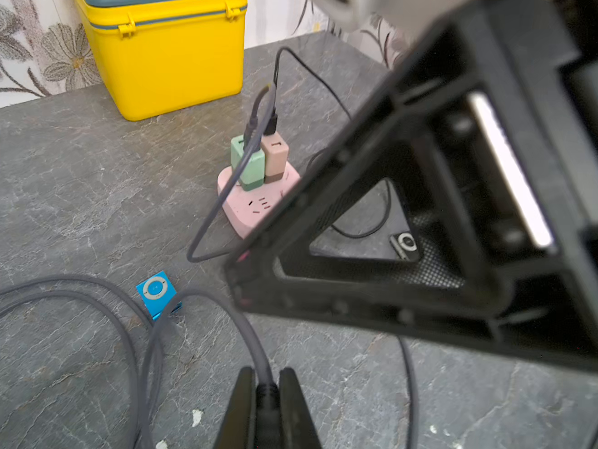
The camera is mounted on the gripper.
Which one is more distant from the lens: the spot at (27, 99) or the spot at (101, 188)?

the spot at (27, 99)

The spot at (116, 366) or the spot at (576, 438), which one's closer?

the spot at (116, 366)

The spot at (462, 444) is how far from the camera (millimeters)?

~269 millimeters

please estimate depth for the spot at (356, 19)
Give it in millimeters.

~109 millimeters

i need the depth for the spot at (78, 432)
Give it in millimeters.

~214 millimeters

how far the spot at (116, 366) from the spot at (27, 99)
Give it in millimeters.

~451 millimeters

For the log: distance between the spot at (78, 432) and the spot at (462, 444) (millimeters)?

~299 millimeters

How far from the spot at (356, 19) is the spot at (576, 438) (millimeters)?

~364 millimeters

